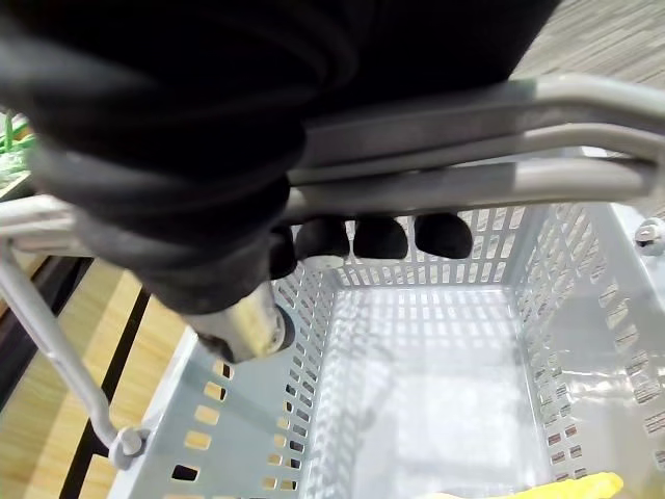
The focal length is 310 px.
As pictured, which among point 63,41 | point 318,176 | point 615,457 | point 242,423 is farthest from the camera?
point 242,423

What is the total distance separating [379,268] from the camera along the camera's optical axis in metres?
0.372

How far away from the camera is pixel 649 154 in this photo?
0.062 metres

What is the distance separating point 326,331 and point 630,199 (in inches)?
12.56

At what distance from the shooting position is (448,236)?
105 millimetres

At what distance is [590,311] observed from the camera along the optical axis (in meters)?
0.191

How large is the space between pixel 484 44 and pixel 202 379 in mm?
200

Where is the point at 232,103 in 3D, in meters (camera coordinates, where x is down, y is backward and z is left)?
(-0.023, -0.045, 0.013)

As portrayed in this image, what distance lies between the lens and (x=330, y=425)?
31.5 centimetres

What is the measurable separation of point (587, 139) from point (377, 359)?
30.8 cm

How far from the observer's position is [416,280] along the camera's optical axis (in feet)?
1.225

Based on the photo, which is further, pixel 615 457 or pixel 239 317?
pixel 615 457

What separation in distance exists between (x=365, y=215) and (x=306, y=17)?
4.9 cm

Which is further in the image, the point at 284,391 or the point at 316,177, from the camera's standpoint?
the point at 284,391

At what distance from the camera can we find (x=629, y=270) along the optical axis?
154 millimetres

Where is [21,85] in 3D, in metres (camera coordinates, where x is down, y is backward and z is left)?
(-0.023, -0.039, 0.039)

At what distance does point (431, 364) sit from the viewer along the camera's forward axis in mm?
324

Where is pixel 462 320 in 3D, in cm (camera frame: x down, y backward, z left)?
(6.4, -34.2, -15.1)

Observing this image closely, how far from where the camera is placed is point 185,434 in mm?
174

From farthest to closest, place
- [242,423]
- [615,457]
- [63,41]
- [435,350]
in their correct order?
[435,350] → [242,423] → [615,457] → [63,41]

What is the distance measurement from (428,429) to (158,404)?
0.773 feet

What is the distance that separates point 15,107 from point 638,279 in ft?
0.721
